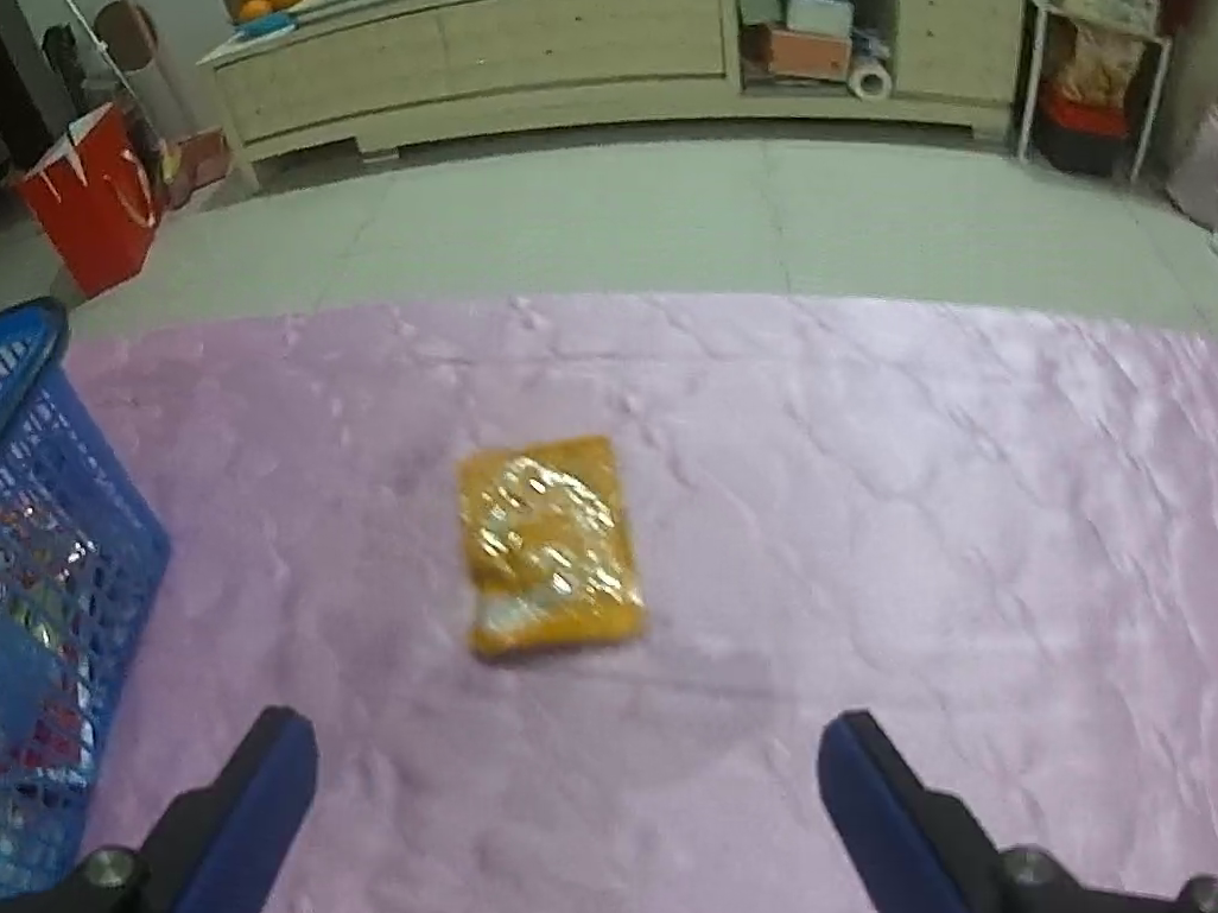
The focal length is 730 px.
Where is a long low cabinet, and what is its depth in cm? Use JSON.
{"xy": [600, 35], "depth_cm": 113.2}
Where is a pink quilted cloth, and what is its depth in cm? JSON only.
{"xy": [979, 616], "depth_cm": 22.0}
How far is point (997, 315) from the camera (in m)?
0.299
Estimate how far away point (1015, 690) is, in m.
0.202
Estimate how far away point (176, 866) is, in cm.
6.9
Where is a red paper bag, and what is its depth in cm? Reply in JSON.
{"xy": [95, 201], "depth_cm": 121.5}
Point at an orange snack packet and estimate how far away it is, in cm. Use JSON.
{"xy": [552, 545], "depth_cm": 26.0}
